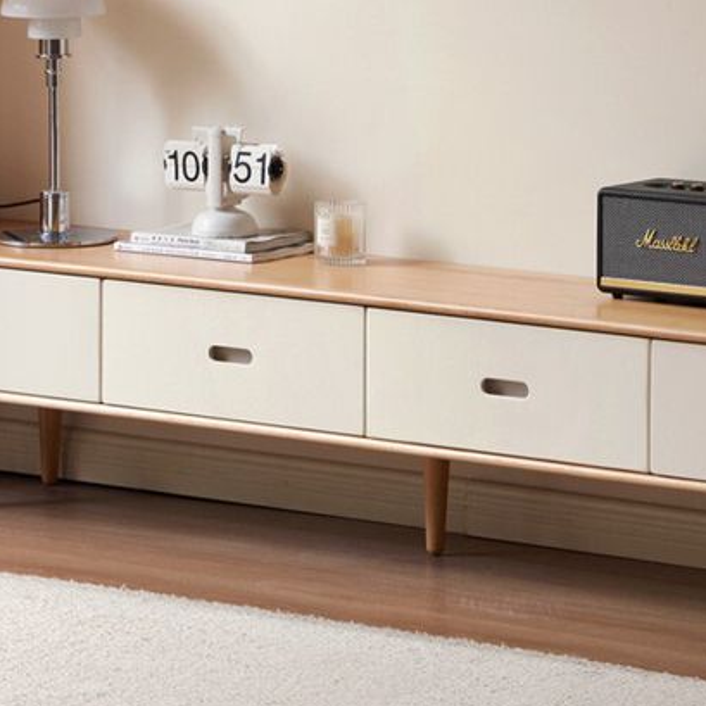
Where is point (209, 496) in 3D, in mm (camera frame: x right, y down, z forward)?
(-258, 258, 6686)

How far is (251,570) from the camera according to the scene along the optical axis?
19.5 ft

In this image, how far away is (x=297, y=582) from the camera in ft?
19.1

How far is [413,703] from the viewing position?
488 cm

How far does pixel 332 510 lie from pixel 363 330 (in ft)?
2.59

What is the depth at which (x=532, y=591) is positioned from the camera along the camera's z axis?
5758 mm

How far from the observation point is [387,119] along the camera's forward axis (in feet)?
20.6

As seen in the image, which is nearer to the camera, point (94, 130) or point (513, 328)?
point (513, 328)

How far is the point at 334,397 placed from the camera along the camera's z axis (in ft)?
19.1

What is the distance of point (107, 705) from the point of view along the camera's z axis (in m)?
4.88

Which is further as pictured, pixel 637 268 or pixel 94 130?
pixel 94 130

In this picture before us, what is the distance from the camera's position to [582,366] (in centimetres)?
549

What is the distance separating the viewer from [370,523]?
252 inches

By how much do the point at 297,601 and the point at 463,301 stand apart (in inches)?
20.6

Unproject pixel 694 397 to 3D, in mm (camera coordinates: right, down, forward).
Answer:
(495, 65, 5358)

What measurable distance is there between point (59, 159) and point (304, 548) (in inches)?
39.9

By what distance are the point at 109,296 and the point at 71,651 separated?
1.04 meters

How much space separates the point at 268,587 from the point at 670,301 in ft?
2.53

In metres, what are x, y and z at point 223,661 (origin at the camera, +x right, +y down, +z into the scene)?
(-0.18, 0.43, 5.15)

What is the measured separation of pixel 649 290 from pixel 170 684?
3.53 feet
